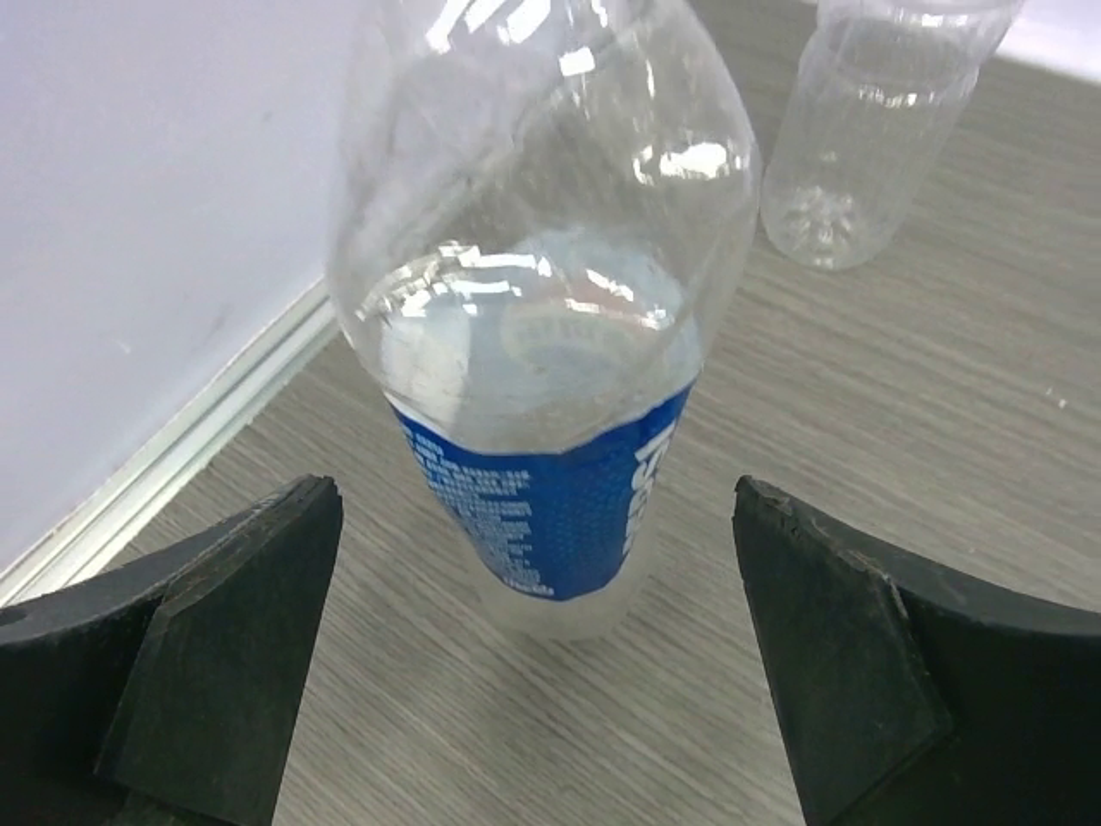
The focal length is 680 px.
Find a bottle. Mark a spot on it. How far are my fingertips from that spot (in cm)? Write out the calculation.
Where the fingertips would meet: at (536, 499), depth: about 14.9 cm
Bottle: at (888, 67), depth: about 23.5 cm
Ahead = object depth - fingertip depth = 23.5 - 14.9 = 8.6 cm
Right of the fingertips: about 12.2 cm
Down from the fingertips: about -14.1 cm
Distance = sqrt(ahead^2 + right^2 + down^2) = sqrt(8.6^2 + 12.2^2 + (-14.1)^2) = 20.5 cm
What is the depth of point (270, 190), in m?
0.324
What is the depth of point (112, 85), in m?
0.244
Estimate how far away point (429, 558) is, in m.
0.253
